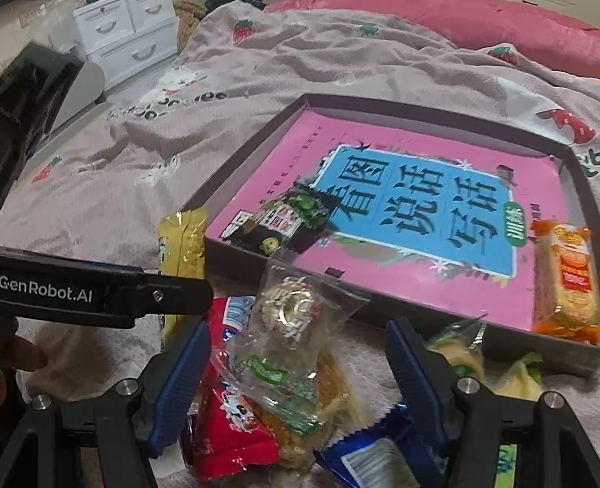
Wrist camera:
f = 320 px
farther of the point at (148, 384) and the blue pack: The blue pack
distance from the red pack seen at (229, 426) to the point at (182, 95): 44.2 centimeters
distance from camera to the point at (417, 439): 10.2 centimeters
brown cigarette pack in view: No
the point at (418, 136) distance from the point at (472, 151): 5.8 centimeters
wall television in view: No
